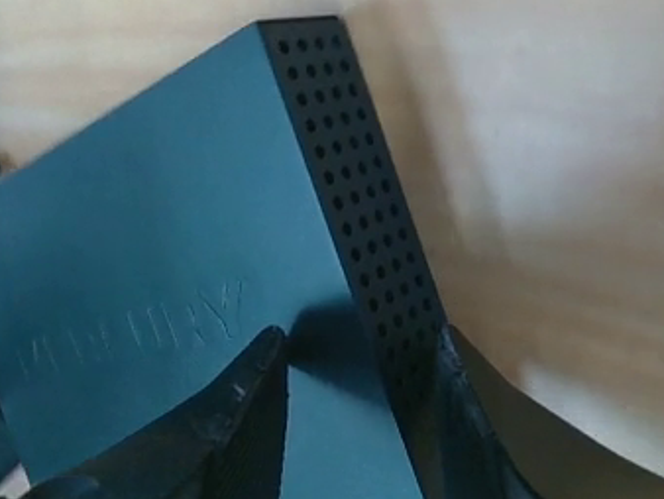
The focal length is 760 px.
**Question:** between point x=61, y=496 and point x=185, y=226 which is further from camera
**Answer:** Point x=185, y=226.

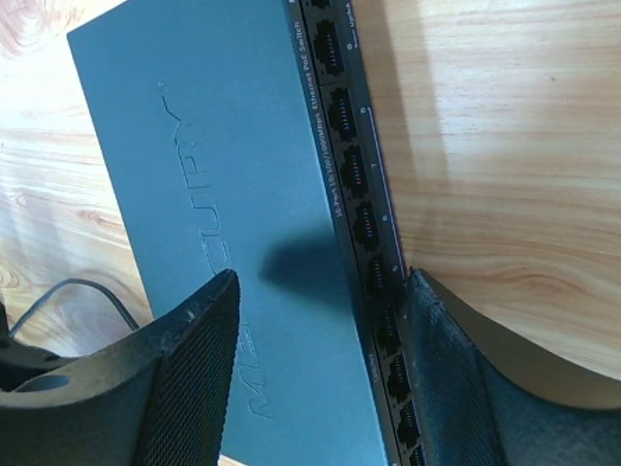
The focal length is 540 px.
**Question:** between point x=348, y=415 and point x=447, y=117 which is further from camera
**Answer:** Point x=348, y=415.

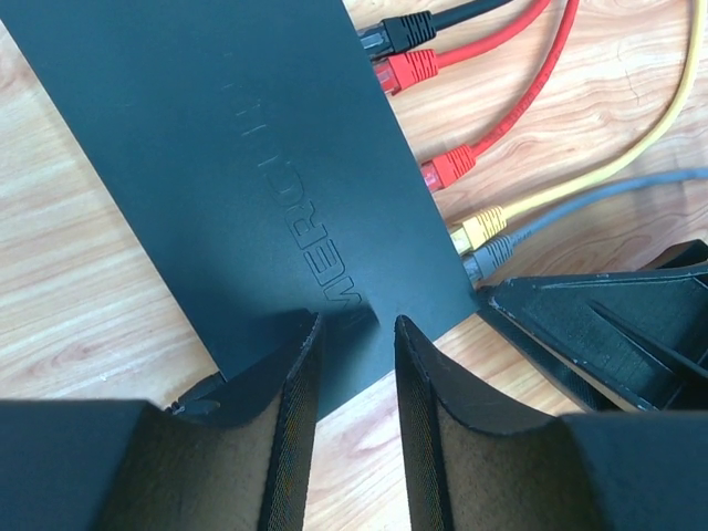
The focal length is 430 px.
**Question:** between point x=396, y=410 and point x=200, y=180 which is further from camera
**Answer:** Point x=396, y=410.

